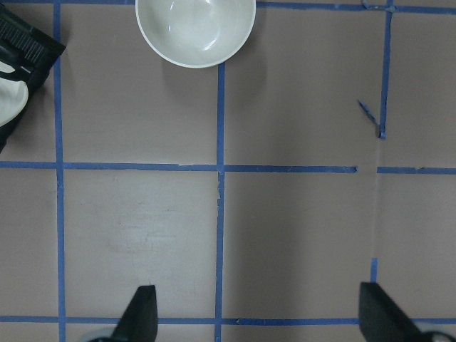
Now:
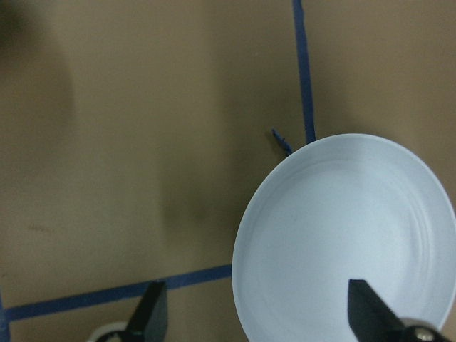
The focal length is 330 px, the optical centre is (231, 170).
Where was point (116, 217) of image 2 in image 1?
[279, 132]
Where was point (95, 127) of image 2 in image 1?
[276, 83]
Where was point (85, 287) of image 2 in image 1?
[259, 165]
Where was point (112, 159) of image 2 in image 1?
[281, 101]
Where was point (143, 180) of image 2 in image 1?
[295, 115]
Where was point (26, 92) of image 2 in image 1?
[246, 62]
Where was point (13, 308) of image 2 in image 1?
[225, 167]
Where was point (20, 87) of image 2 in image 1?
[244, 59]
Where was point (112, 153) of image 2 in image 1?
[282, 98]
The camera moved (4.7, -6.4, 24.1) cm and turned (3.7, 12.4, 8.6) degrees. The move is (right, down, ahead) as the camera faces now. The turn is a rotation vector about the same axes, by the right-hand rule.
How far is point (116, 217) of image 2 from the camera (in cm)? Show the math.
In image 1: (279, 132)
Lens distortion: small
Corrected for the turn = (279, 132) rotated by (-3.7, -12.4, -8.6) degrees = (203, 152)
Disparity in x = 203 - 116 = 87 px
Pixels from centre = 203 - 231 = -28 px
Depth = (focal length * move right - pixels from centre * move ahead) / disparity = (330 * 4.7 - (-28) * 24.1) / 87 = (1551 - (-674.8)) / 87 = 2225.8 / 87 = 25.6 cm
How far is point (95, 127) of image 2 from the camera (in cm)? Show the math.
In image 1: (276, 83)
Lens distortion: small
Corrected for the turn = (276, 83) rotated by (-3.7, -12.4, -8.6) degrees = (193, 105)
Disparity in x = 193 - 95 = 98 px
Pixels from centre = 193 - 231 = -38 px
Depth = (focal length * move right - pixels from centre * move ahead) / disparity = (330 * 4.7 - (-38) * 24.1) / 98 = (1551 - (-915.8)) / 98 = 2466.8 / 98 = 25.2 cm
